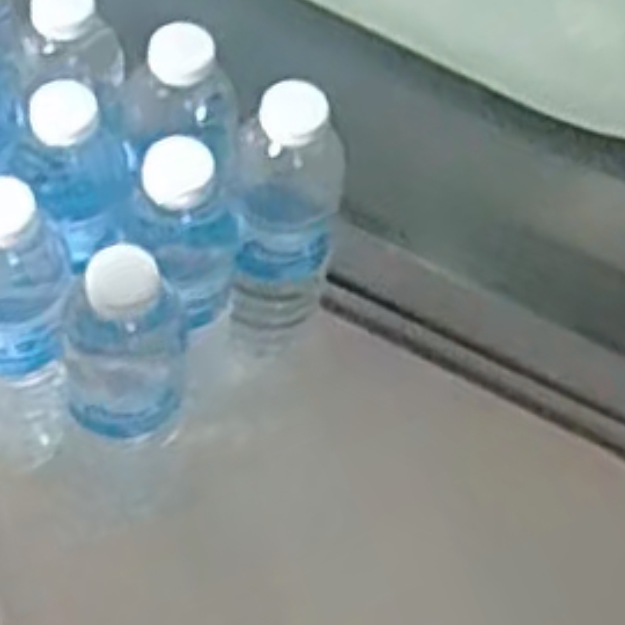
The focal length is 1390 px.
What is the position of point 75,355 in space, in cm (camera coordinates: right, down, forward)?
(-10.6, 1.9, 62.0)

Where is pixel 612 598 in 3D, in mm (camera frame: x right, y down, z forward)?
(153, 146, 758)

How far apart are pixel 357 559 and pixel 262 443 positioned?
7.7 cm

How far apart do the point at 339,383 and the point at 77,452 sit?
0.496 feet

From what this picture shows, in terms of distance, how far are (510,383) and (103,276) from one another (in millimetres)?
293

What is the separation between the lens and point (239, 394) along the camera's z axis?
2.505 ft

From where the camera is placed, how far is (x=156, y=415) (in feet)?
2.087

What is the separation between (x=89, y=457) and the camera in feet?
2.450

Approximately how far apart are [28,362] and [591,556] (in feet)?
1.047

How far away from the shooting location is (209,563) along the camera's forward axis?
2.395 ft

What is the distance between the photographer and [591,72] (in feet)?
1.981

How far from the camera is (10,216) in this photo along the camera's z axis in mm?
588

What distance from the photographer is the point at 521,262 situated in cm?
80.8

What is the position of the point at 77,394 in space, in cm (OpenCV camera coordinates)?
(-10.6, 3.7, 63.2)

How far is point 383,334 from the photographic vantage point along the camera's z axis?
2.581ft

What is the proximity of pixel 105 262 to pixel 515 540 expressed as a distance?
0.305m

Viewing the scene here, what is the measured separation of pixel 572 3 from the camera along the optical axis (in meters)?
0.577

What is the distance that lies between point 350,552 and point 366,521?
0.78 inches
